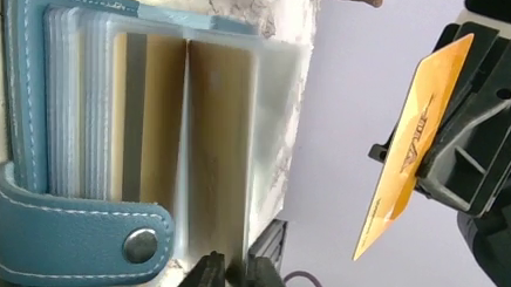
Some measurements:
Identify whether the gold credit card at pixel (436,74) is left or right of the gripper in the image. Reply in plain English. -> To line up with the gold credit card at pixel (436,74), the gripper must shift right.
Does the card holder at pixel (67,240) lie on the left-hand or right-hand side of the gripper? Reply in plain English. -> The card holder at pixel (67,240) is positioned to the gripper's left.
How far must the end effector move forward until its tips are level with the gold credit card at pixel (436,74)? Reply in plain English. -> In the gripper's forward direction, the gap from the tips to the gold credit card at pixel (436,74) measures 5.5 cm.
